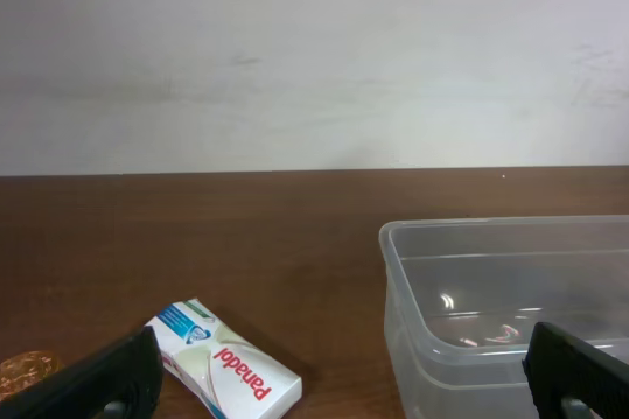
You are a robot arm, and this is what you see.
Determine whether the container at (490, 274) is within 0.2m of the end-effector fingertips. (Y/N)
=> N
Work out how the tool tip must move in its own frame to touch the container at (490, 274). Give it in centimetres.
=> The gripper should go 12.4cm to the right, 12.2cm down and 19.9cm forward.
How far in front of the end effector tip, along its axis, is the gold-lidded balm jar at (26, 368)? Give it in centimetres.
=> 8.7cm or so.
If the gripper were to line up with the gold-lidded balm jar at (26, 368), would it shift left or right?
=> Left, no doubt.
